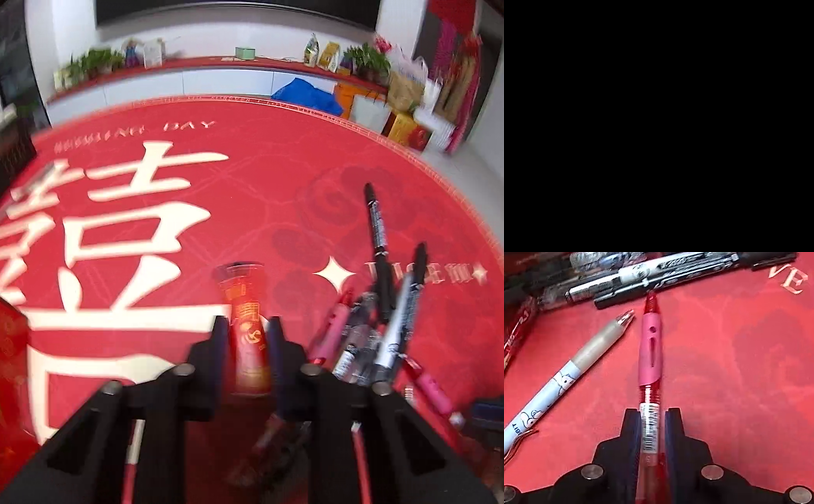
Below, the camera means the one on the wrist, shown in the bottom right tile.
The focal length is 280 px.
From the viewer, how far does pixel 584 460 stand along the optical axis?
139 mm

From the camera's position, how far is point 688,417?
14.3 centimetres

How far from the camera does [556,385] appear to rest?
143 mm

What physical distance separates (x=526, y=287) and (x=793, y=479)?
193mm

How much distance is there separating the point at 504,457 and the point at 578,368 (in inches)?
2.64

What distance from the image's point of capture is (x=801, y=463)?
0.430 feet

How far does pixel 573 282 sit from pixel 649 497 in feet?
0.42

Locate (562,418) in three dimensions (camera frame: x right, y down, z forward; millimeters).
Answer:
(-52, 22, 147)

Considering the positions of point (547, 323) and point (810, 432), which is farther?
point (547, 323)

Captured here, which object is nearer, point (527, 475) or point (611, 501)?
point (611, 501)

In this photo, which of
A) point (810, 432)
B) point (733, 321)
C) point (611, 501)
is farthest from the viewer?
point (733, 321)

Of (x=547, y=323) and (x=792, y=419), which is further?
(x=547, y=323)

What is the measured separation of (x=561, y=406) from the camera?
0.15 metres

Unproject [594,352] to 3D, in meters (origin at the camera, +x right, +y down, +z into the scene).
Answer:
(-0.034, -0.013, 0.148)

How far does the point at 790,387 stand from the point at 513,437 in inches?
5.97

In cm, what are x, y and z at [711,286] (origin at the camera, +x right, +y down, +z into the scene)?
(3.2, -5.4, 16.3)

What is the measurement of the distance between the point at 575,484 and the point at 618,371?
0.09 meters

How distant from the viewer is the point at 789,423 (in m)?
0.14

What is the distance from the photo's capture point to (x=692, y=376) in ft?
0.49

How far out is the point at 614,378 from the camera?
0.496 feet

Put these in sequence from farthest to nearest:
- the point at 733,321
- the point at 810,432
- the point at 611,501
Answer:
the point at 733,321 → the point at 810,432 → the point at 611,501

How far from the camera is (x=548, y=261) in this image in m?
0.17

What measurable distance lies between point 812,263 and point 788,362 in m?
0.08
